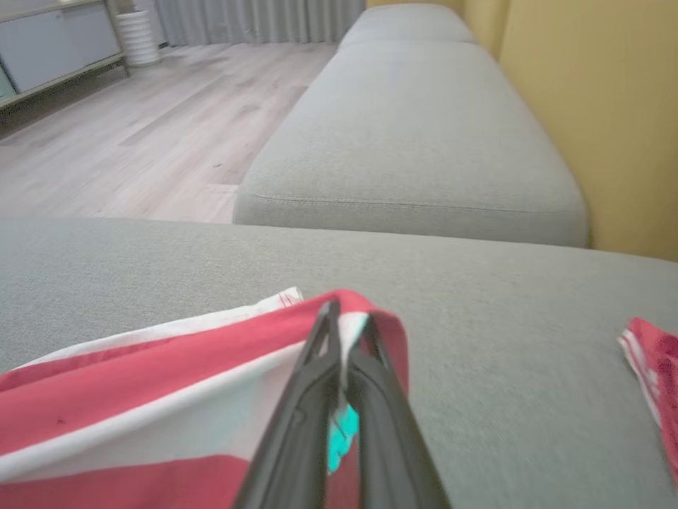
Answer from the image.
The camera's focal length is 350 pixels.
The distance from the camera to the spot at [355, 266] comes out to 34 cm.
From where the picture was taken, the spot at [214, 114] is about 189 cm away.
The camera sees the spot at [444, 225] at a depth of 51 cm.
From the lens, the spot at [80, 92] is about 240 cm away.
